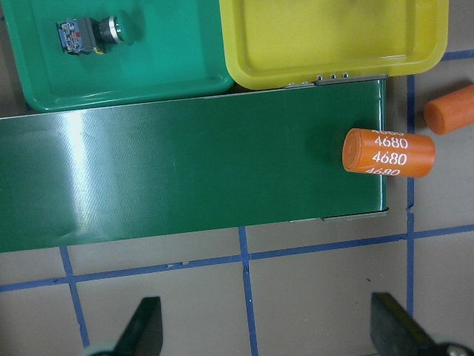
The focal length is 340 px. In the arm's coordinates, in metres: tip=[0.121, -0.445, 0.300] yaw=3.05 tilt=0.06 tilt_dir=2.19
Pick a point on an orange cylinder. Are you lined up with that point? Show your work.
Orange cylinder: at (371, 151)
Where the gripper would land: (241, 197)
Error right in the picture ≈ 0.129 m
Error up in the picture ≈ 0.052 m
Picture right, in the arm's axes = (cos(yaw), sin(yaw)) = (cos(3.05), sin(3.05)) = (-0.996, 0.091)
Picture up, in the arm's axes = (-sin(yaw), cos(yaw)) = (-0.091, -0.996)
Move = error right × picture right + error up × picture up = 0.129 × (-0.996, 0.091) + 0.052 × (-0.091, -0.996) = (-0.133, -0.040) m
New position = tip + move = (0.121, -0.445) + (-0.133, -0.040) = (-0.012, -0.485) m
Distance to move = √((-0.133)² + (-0.040)²) = 0.139 m
Lined up (within 0.02 m)? 0.139 ≥ 0.02, so no
